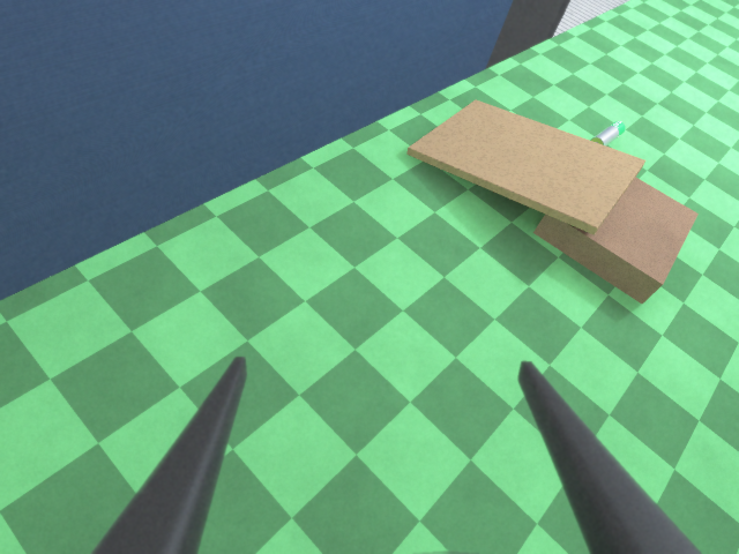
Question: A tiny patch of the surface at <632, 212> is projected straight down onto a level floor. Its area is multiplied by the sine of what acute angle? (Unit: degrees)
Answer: 90°

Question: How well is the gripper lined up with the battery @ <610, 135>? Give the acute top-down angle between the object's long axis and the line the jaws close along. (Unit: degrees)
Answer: 45°

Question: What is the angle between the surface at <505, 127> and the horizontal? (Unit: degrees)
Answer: 11°

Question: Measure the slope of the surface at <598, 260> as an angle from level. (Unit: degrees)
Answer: 90°

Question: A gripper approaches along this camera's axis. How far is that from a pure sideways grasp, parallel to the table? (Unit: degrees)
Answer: 50°

